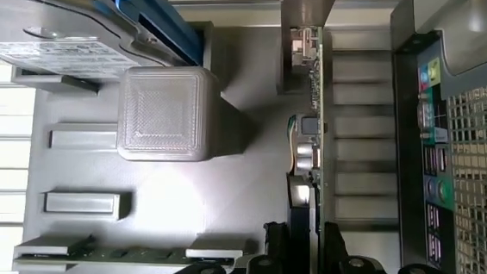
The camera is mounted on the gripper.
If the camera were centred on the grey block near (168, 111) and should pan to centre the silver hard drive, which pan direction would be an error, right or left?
right
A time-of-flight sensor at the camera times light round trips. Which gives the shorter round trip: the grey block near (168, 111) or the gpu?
the grey block
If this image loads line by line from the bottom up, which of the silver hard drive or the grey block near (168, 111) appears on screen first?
the grey block
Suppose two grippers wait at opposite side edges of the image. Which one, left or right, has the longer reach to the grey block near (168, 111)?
right
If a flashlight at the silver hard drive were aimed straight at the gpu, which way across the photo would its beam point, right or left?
right
